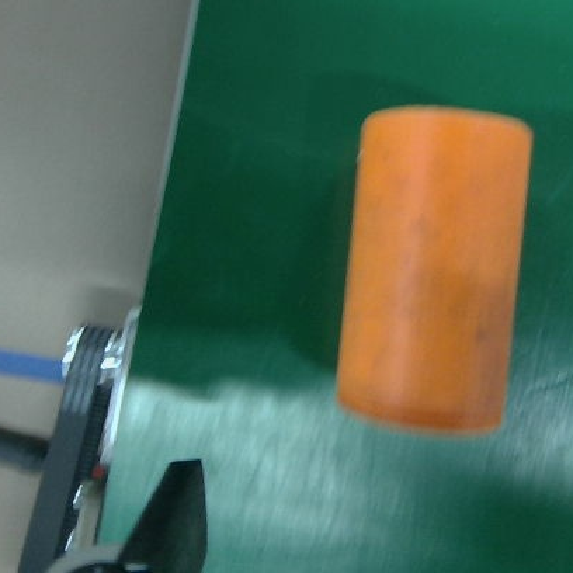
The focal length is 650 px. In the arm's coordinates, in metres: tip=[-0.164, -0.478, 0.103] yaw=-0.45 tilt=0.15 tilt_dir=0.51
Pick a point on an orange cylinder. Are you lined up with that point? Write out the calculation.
Orange cylinder: pixel (443, 179)
Going straight down, the gripper lands at: (379, 430)
Offset right in the picture ≈ 0.014 m
Offset up in the picture ≈ 0.072 m
Picture right, in the arm's axes = (cos(yaw), sin(yaw)) = (cos(-0.45), sin(-0.45)) = (0.900, -0.435)
Picture up, in the arm's axes = (-sin(yaw), cos(yaw)) = (0.435, 0.900)
Move = offset right × picture right + offset up × picture up = 0.014 × (0.900, -0.435) + 0.072 × (0.435, 0.900) = (0.044, 0.059) m
Target = tip + move = (-0.164, -0.478) + (0.044, 0.059) = (-0.120, -0.419) m
Length of the move = √(0.044² + 0.059²) = 0.074 m
Lined up (within 0.02 m)? 0.074 ≥ 0.02, so no
